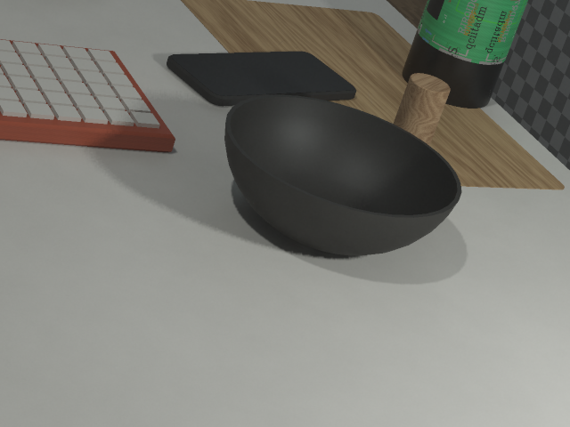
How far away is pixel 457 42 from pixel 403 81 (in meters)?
0.063

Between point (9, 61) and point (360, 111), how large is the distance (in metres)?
0.243

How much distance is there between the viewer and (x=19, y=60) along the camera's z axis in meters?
1.237

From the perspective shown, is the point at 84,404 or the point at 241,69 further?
the point at 241,69

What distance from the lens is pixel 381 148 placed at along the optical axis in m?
1.233

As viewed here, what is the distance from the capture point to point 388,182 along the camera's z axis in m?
1.225

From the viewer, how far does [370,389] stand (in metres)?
1.024

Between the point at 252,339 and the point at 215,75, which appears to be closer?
the point at 252,339

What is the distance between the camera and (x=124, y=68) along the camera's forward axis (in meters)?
1.286

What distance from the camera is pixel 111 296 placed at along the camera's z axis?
102.9cm

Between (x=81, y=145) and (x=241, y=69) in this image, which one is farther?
(x=241, y=69)

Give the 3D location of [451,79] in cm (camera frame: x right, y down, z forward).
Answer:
(13.4, -10.7, 143.9)

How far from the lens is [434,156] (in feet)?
3.969

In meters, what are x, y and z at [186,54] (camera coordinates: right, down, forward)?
(-0.074, -0.120, 1.356)

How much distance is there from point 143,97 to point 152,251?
0.631ft

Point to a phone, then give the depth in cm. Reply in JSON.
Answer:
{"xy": [259, 76], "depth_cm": 136.2}

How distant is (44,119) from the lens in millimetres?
1174

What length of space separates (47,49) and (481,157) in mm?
343
